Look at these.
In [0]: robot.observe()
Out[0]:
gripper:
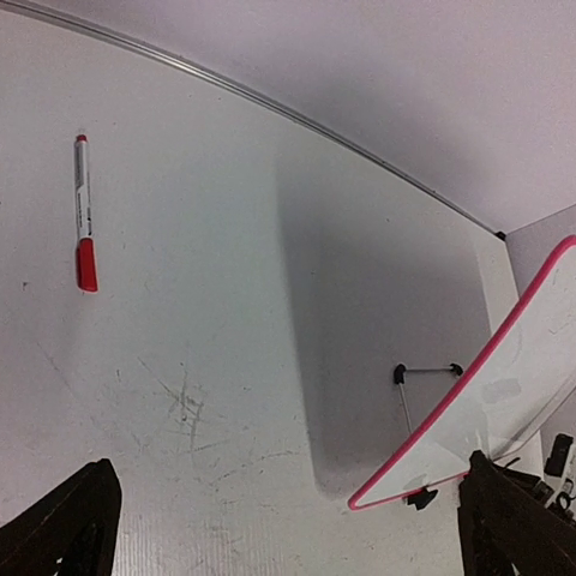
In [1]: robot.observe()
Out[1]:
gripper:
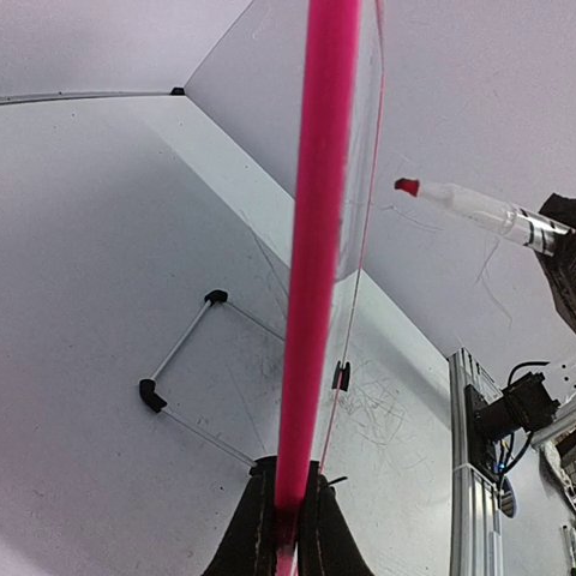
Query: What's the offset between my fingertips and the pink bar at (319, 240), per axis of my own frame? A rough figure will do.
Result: Right: 3 millimetres / up: 70 millimetres / back: 16 millimetres.
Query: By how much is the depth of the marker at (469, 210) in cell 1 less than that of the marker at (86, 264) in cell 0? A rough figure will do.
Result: 191 millimetres.
